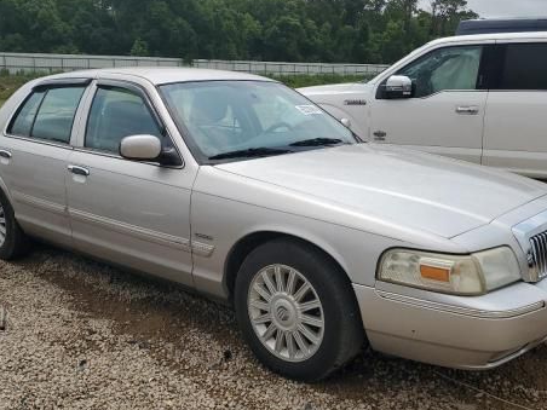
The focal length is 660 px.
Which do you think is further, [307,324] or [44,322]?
[44,322]

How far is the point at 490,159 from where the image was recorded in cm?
683

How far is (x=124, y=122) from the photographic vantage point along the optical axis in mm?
4139

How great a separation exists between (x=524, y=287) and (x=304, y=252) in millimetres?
986

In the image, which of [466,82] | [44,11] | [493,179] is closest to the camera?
[493,179]

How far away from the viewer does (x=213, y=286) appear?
11.7 feet

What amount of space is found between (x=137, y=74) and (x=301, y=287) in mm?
1967

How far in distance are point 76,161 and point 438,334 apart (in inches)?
102

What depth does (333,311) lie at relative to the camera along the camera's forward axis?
300cm

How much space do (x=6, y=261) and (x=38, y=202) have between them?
0.85 meters

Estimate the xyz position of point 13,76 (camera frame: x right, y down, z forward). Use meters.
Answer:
(-15.53, -7.67, 39.50)

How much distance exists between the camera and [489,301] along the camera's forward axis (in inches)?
107

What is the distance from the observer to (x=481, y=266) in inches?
109

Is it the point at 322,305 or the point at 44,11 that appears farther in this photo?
the point at 44,11

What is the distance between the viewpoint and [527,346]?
2.93m

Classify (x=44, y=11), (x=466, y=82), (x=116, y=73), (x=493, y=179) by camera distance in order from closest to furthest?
1. (x=493, y=179)
2. (x=116, y=73)
3. (x=466, y=82)
4. (x=44, y=11)

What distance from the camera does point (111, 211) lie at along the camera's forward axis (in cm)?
400

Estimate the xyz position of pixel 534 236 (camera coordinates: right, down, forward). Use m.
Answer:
(1.20, 0.15, 3.04)

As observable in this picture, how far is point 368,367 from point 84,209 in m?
2.05

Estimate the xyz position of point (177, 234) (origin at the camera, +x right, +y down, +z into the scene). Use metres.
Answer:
(-0.53, 0.16, 3.64)

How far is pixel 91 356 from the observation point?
3.59 meters

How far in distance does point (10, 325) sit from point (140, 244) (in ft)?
3.17

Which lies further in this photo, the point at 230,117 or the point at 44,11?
the point at 44,11
